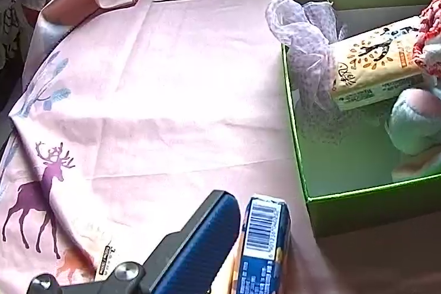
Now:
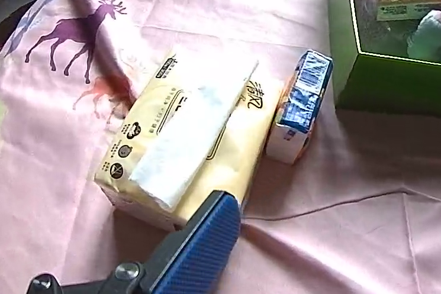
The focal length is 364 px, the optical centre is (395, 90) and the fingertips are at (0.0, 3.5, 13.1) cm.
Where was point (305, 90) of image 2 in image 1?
[256, 258]
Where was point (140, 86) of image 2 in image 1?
[102, 258]
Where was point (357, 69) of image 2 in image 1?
[316, 211]
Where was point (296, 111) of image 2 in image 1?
[250, 290]
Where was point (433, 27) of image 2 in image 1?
[409, 119]
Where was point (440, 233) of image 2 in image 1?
out of view
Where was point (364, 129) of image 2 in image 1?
[354, 257]
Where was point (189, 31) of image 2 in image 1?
[138, 174]
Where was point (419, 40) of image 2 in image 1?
[398, 132]
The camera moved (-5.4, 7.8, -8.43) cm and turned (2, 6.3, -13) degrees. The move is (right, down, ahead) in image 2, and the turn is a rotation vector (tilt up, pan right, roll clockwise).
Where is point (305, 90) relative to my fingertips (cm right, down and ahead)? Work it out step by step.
Same point in image 1: (256, 258)
Lens distortion: too large to triangulate
Estimated depth ≈ 25.0 cm
Right of the camera ≈ -6.4 cm
Down from the camera ≈ 0.0 cm
Offset = (right, down, depth) - fingertips = (-6.4, 0.0, 25.0) - (0.0, 3.5, 13.1) = (-6.4, -3.5, 11.9) cm
Between the fingers? no
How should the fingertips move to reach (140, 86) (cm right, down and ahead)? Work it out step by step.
Same point in image 1: (102, 258)
Lens distortion: too large to triangulate
Estimated depth ≈ 23.2 cm
Right of the camera ≈ -19.9 cm
Down from the camera ≈ -0.3 cm
Offset = (right, down, depth) - fingertips = (-19.9, -0.3, 23.2) - (0.0, 3.5, 13.1) = (-19.9, -3.8, 10.1) cm
Between the fingers? no
